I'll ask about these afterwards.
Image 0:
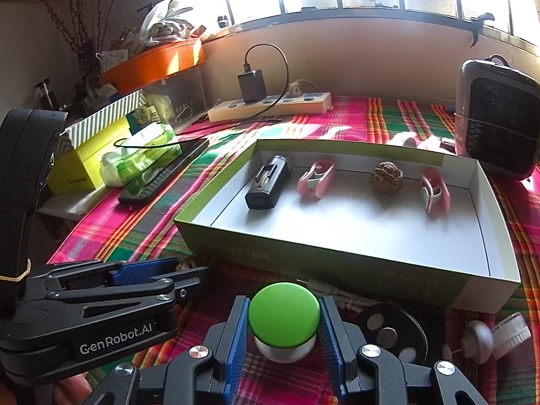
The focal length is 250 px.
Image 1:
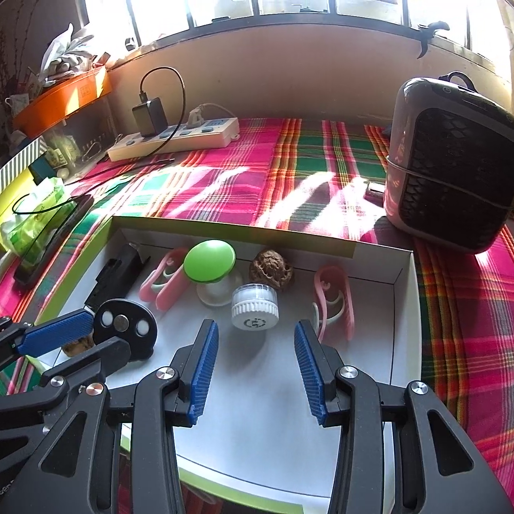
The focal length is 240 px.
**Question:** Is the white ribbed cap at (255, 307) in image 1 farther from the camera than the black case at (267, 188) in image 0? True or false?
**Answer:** false

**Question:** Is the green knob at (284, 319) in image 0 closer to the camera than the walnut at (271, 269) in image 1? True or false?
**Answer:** true

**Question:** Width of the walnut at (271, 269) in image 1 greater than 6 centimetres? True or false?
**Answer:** false

